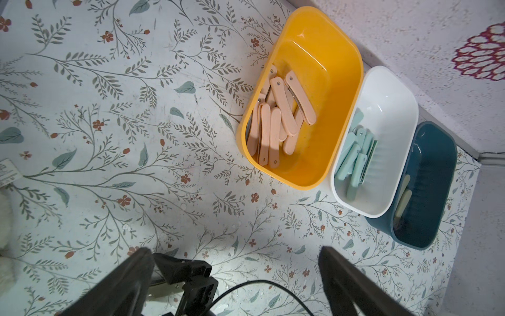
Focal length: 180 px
<question>Specify the displacement of the fingertips to the yellow bin at x=327, y=62, resolved along the gripper's left-right, up-down and forward-back axes. Reply in plain English.</question>
<answer>165 mm to the right, 86 mm up and 310 mm forward to reach the yellow bin at x=327, y=62.</answer>
<question>To center the gripper on the white bin at x=391, y=90, go left or right? Reply in plain English.</question>
<answer>My answer: right.</answer>
<question>Sideways move to line up with the dark teal bin at x=383, y=227, please. Reply in plain English.</question>
<answer>It's 294 mm to the right.</answer>
<question>What's the z-distance of the white bin at x=391, y=90 from the camera? Reply in plain English.</question>
<answer>Estimated at 351 mm.</answer>
<question>Camera-to-dark teal bin at x=383, y=227 range? Reply in plain English.</question>
<answer>I'd say 363 mm.</answer>
